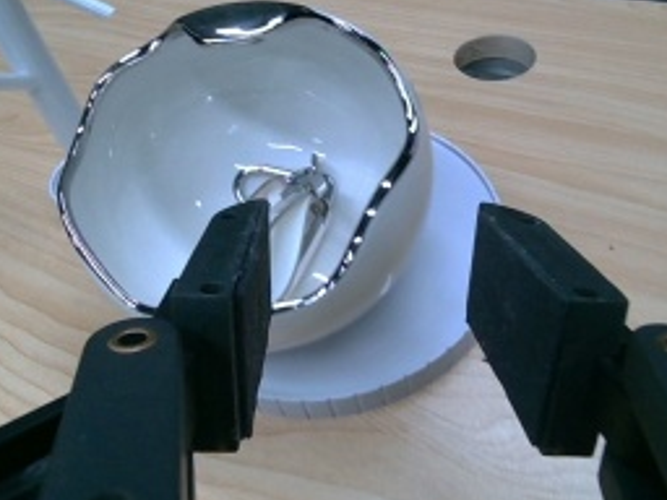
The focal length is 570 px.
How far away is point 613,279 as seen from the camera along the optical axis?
243 mm

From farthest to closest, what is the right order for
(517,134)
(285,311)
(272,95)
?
(517,134)
(272,95)
(285,311)

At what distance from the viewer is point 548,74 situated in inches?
13.12

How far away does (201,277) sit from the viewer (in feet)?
0.26

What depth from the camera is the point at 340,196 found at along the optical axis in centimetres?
24.8

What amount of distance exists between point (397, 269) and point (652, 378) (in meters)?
0.13

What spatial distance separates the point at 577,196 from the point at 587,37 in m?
0.14

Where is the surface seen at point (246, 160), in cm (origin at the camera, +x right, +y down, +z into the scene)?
(-4.1, -4.3, 26.5)

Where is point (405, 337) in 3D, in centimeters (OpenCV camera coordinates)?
(2.8, 3.4, 22.6)

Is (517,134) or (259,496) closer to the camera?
(259,496)

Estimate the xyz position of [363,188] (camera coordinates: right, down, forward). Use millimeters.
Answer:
(13, -27, 244)

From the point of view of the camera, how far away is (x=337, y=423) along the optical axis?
22.3 cm

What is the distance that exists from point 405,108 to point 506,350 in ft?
0.37

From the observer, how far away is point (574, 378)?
3.07 inches

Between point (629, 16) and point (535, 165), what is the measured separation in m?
0.15

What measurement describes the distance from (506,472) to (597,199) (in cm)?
13.9

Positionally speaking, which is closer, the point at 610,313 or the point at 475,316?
the point at 610,313

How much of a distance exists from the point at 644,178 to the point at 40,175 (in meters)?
0.34

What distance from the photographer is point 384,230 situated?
0.18m

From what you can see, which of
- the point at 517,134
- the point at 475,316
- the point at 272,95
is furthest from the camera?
the point at 517,134

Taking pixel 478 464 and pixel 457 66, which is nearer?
pixel 478 464

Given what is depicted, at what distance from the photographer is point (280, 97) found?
0.822 ft

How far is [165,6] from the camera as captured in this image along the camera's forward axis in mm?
467
